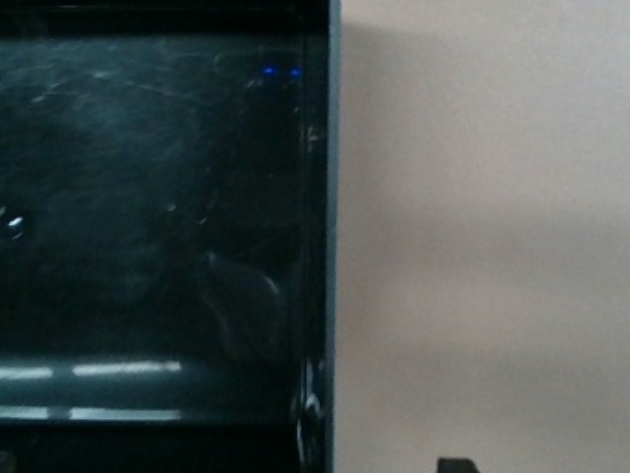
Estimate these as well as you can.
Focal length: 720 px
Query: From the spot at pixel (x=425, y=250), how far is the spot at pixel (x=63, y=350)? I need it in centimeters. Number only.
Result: 20.0
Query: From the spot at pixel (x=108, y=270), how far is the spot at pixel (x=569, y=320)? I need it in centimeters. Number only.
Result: 24.5
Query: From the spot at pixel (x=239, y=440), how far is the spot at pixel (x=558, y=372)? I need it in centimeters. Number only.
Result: 17.5
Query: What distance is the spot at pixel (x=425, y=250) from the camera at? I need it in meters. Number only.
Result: 0.374
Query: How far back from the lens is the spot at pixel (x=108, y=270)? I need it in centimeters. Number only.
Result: 37.1
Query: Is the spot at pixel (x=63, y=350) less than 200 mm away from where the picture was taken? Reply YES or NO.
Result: NO.
